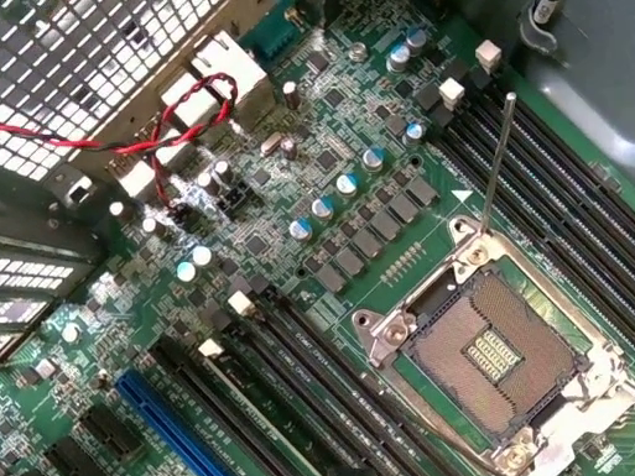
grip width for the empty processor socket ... 5.8 centimeters.
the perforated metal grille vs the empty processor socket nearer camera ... The perforated metal grille.
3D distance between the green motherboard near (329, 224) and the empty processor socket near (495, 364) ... 9.0 centimeters.
